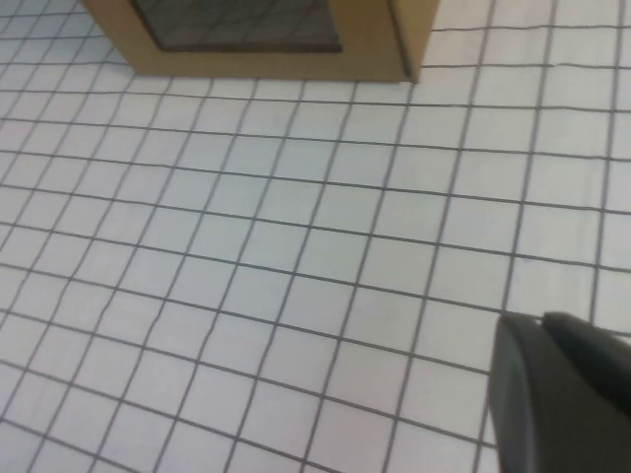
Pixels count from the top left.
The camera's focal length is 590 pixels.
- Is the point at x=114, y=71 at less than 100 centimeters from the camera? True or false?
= True
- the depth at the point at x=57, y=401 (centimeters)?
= 44.0
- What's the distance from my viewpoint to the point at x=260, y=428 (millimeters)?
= 378
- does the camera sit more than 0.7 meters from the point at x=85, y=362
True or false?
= False
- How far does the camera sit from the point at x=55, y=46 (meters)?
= 0.682
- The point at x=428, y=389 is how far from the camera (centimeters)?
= 35.6
